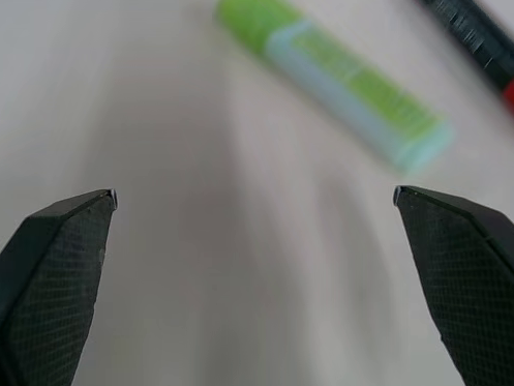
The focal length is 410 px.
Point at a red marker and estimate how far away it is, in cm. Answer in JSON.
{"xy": [493, 50], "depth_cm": 18.0}
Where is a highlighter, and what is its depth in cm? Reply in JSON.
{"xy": [333, 77], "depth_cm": 16.3}
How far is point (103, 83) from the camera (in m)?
0.168
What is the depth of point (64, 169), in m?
0.141
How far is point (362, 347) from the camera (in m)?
0.112
